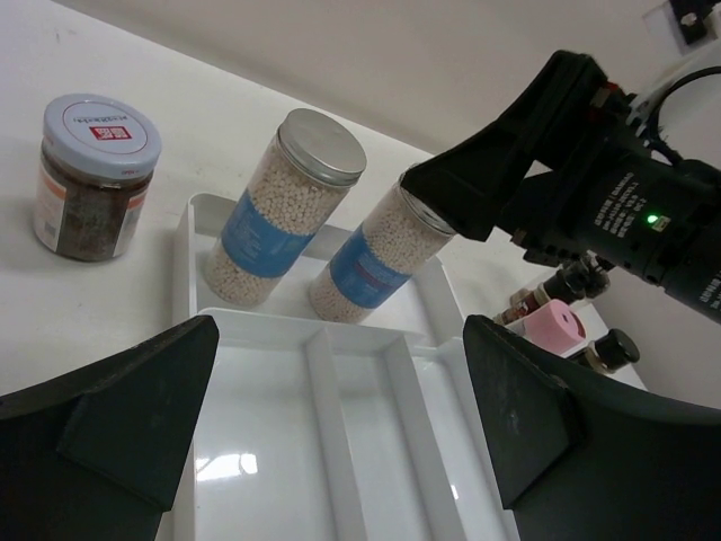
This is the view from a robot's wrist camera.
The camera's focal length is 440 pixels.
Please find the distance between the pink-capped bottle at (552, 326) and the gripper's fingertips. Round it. 12 inches
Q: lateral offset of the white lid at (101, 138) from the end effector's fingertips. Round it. 5 inches left
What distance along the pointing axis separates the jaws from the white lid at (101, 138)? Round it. 5 inches
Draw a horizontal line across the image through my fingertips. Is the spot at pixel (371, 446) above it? no
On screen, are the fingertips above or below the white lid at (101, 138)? below
